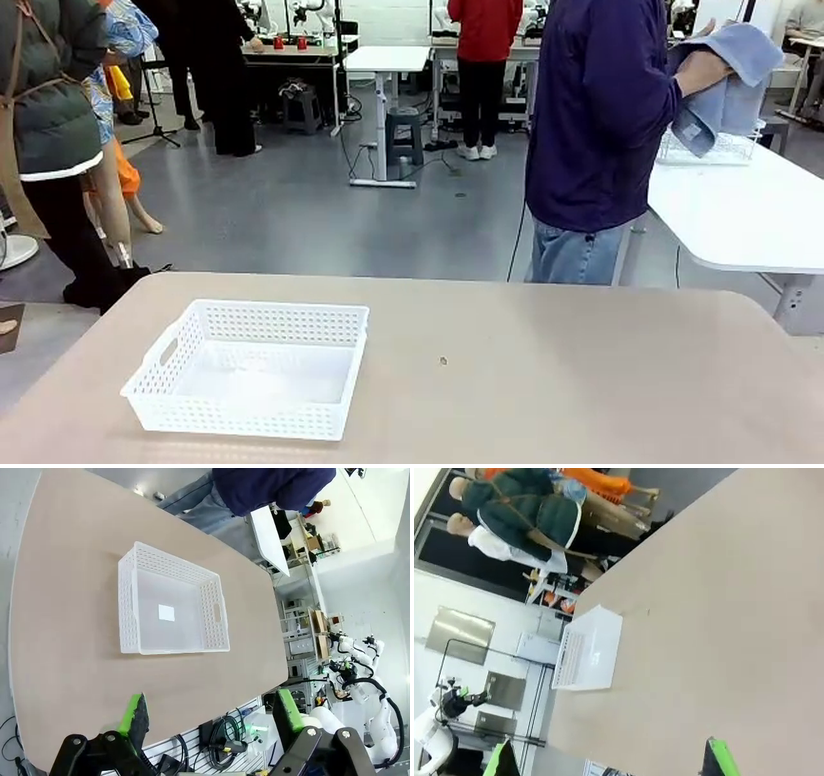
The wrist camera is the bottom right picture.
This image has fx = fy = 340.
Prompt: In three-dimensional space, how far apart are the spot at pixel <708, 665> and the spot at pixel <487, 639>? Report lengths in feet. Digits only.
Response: 13.3

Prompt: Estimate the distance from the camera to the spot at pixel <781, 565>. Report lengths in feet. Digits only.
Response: 1.5

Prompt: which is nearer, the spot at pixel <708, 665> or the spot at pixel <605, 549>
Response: spot at pixel <708, 665>

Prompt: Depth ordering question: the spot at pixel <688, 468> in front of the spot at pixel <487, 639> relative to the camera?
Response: yes

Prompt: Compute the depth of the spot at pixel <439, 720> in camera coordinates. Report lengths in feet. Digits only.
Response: 3.5

